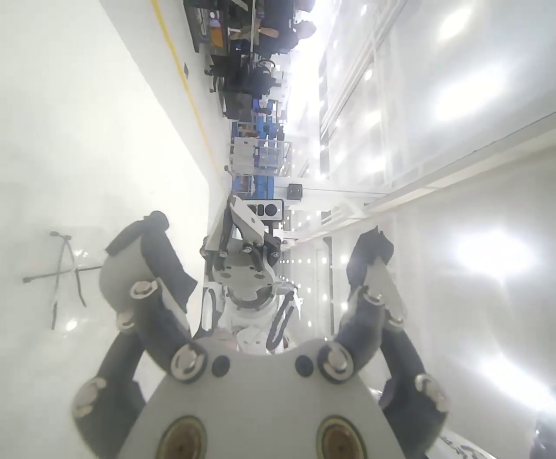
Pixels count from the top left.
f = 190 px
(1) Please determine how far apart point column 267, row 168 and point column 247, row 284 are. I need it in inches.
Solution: 187.1 inches
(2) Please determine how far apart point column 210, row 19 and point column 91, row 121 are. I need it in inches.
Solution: 111.2 inches
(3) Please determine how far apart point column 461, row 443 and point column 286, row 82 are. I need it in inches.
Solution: 161.4 inches
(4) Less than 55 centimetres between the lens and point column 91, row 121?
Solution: yes
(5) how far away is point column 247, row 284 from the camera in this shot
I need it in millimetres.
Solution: 219 millimetres
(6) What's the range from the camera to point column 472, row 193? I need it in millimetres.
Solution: 3519 millimetres
